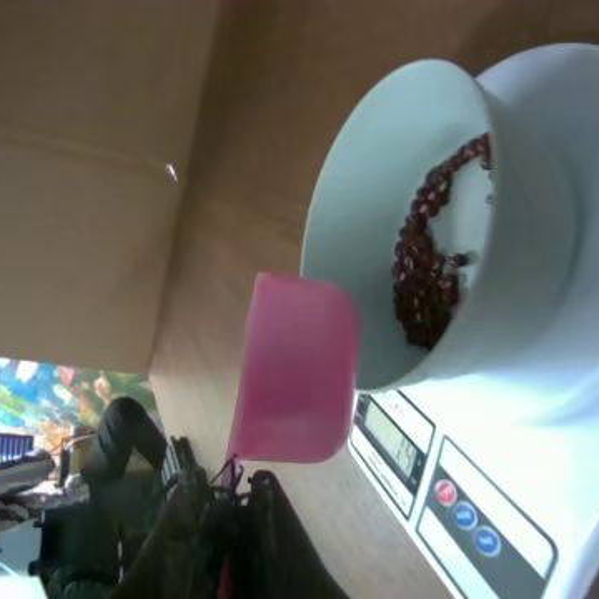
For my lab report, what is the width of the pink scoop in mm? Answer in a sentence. I'd say 23 mm.
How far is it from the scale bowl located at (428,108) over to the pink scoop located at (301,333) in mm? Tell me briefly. Just about 143 mm.
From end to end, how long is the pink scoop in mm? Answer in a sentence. I'd guess 37 mm.
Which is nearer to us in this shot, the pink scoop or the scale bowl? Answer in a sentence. The pink scoop is closer to the camera.
